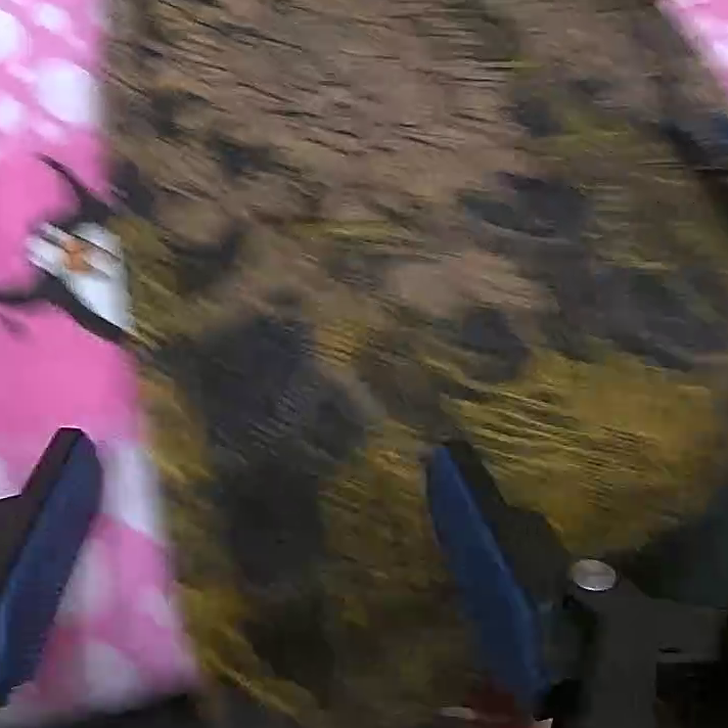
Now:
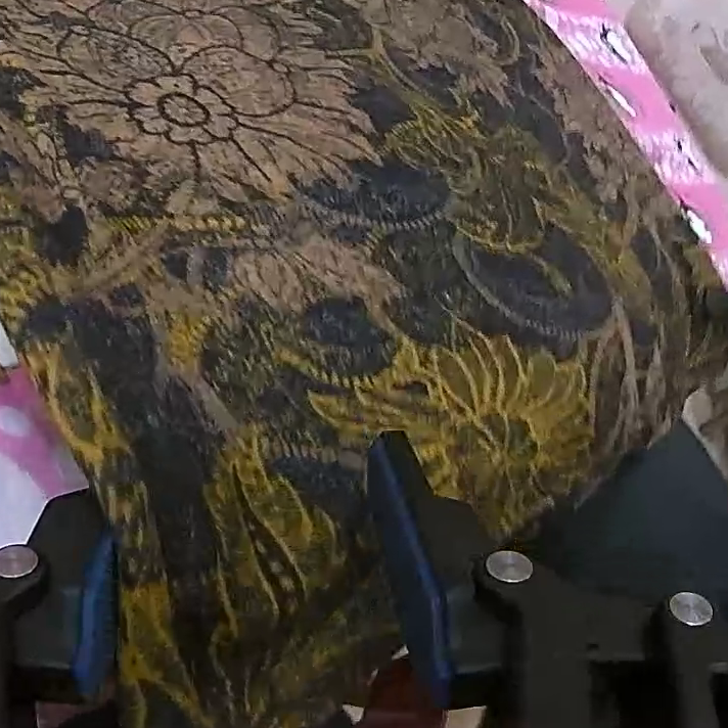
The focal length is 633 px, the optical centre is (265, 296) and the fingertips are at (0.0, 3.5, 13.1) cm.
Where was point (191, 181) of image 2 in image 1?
[351, 189]
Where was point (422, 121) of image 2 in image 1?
[569, 134]
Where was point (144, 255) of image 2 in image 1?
[305, 259]
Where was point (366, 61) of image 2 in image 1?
[517, 73]
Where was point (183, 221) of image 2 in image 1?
[343, 228]
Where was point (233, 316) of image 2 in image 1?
[388, 321]
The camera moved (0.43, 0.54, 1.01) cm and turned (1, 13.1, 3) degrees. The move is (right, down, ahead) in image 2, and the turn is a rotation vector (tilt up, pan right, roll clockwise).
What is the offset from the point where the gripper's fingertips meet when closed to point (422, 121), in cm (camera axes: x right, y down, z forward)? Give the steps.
Match in image 1: (569, 134)
Lens distortion: too large to triangulate
Estimated depth ≈ 26.6 cm
Right of the camera ≈ 6.9 cm
Down from the camera ≈ -7.7 cm
From the fingertips = (right, down, depth) - fingertips = (6.9, -7.7, 26.6) - (0.0, 3.5, 13.1) = (6.9, -11.2, 13.5) cm
Is that point where the fingertips would close? no
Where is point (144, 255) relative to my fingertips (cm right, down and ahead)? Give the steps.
Match in image 1: (305, 259)
Lens distortion: too large to triangulate
Estimated depth ≈ 16.0 cm
Right of the camera = (x - centre x) * depth / focal length = (144 - 265) * 16.0 / 633 = -3.1 cm
Down from the camera = (y - centre y) * depth / focal length = (255 - 296) * 16.0 / 633 = -1.0 cm
From the fingertips = (right, down, depth) - fingertips = (-3.1, -1.0, 16.0) - (0.0, 3.5, 13.1) = (-3.1, -4.5, 2.9) cm
Is that point where the fingertips would close? no
